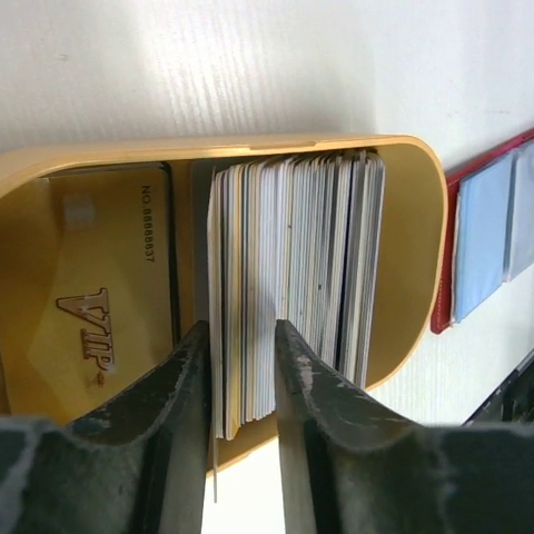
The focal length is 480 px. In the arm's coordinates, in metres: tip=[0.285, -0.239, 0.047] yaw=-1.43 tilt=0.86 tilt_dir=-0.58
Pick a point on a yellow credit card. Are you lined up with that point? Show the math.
Yellow credit card: pixel (76, 256)
Spot straight below the gripper: (235, 324)
Offset right in the picture ~ -0.041 m
Offset up in the picture ~ 0.024 m
Picture right, in the arm's axes = (cos(yaw), sin(yaw)) = (cos(-1.43), sin(-1.43)) = (0.140, -0.990)
Picture up, in the arm's axes = (-sin(yaw), cos(yaw)) = (0.990, 0.140)
Move = offset right * picture right + offset up * picture up = -0.041 * (0.140, -0.990) + 0.024 * (0.990, 0.140) = (0.018, 0.044) m
New position = tip + move = (0.285, -0.239) + (0.018, 0.044) = (0.303, -0.195) m
Distance to move = sqrt(0.018**2 + 0.044**2) = 0.048 m
Lined up (within 0.02 m)? 0.048 >= 0.02, so no
